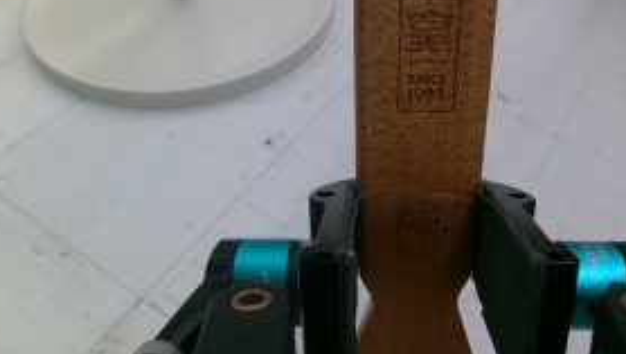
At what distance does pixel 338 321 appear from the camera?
0.072 m

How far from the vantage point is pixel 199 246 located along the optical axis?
0.242 metres

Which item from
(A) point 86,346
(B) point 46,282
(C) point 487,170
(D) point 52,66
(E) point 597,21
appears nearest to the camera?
(A) point 86,346

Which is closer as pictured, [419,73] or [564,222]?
[419,73]

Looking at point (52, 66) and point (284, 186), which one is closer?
point (284, 186)

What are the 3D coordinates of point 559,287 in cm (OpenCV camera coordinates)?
(3.6, 1.6, 6.7)

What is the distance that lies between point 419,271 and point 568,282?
0.092 ft

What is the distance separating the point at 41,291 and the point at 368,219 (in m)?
0.201

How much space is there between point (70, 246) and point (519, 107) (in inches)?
10.14

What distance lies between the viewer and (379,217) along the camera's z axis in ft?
0.288

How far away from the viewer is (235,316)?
0.217 feet

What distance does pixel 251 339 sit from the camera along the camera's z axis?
0.062 metres

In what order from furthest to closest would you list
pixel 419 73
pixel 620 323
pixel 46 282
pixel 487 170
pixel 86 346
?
1. pixel 487 170
2. pixel 46 282
3. pixel 86 346
4. pixel 419 73
5. pixel 620 323

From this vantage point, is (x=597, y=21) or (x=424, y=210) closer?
(x=424, y=210)

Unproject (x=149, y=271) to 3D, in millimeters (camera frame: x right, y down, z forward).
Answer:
(-75, 44, 236)

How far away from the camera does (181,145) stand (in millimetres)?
284

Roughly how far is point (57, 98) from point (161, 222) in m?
0.120

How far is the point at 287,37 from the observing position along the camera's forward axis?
0.324 meters

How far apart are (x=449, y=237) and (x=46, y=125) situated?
10.97 inches

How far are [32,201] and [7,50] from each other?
0.134m

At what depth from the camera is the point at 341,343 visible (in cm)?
7.2

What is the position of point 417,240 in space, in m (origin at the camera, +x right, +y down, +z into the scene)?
(0.019, 0.012, 0.088)

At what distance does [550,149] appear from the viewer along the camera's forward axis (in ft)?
0.879
